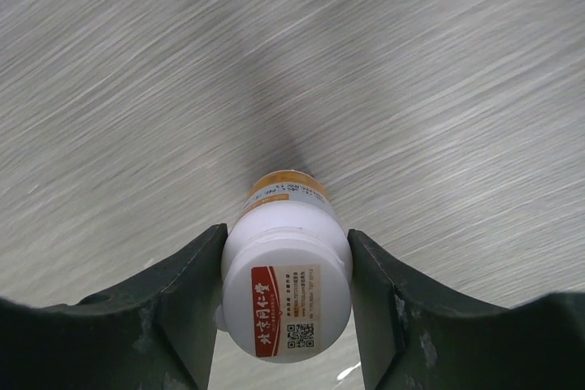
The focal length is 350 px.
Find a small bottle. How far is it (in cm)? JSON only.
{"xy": [282, 314], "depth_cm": 10.9}
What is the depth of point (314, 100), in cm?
20.5
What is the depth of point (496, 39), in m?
0.189
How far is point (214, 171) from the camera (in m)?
0.222
